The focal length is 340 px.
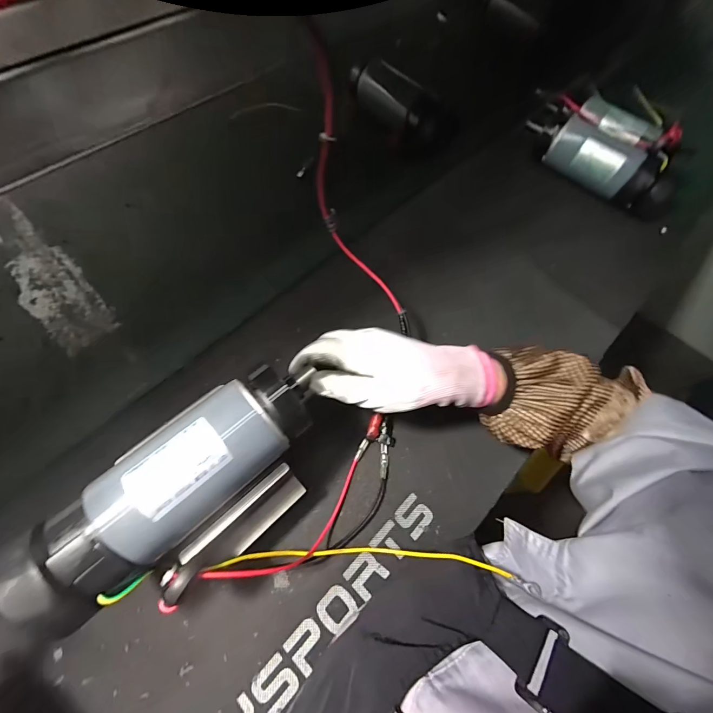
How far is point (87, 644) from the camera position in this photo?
288mm

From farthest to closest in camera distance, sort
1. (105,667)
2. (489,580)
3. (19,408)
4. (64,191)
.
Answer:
(64,191) → (19,408) → (105,667) → (489,580)

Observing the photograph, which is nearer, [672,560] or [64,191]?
[672,560]

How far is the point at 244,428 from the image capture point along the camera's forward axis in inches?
9.74

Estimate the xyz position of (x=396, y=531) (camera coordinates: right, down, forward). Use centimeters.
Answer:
(4.0, 17.5, 34.1)

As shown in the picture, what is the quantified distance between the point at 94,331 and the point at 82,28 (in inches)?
13.04

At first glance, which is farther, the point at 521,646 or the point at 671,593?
the point at 521,646

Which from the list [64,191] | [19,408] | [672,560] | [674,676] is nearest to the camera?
[674,676]

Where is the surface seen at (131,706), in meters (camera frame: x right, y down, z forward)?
(-0.181, 0.281, 0.275)

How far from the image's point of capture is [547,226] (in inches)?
21.04

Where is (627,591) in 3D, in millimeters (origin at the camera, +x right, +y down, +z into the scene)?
(146, 126, 184)

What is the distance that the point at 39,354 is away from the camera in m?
0.392

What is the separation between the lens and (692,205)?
752 mm

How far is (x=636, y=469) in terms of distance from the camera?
26.1 centimetres

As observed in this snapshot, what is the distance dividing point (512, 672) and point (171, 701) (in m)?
0.274

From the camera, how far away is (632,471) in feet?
0.864

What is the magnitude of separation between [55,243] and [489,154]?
2.203 feet

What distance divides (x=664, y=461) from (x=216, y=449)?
321 millimetres

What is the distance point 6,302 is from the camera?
42.1cm

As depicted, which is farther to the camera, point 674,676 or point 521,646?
point 521,646

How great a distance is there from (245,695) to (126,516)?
0.198 m

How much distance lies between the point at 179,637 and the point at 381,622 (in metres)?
0.181

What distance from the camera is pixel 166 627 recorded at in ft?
0.973
